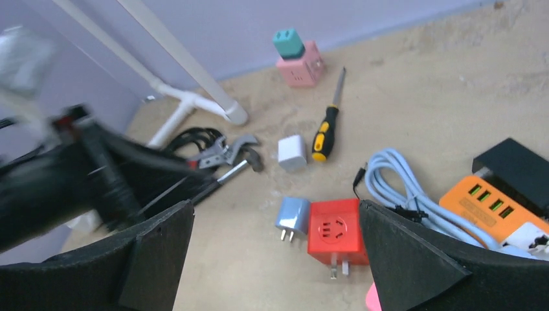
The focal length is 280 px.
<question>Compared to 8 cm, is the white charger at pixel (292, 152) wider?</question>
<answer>no</answer>
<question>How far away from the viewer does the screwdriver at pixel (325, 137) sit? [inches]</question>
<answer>16.2 in</answer>
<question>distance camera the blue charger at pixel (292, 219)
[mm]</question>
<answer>366 mm</answer>
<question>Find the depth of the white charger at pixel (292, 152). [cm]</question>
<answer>42.7 cm</answer>
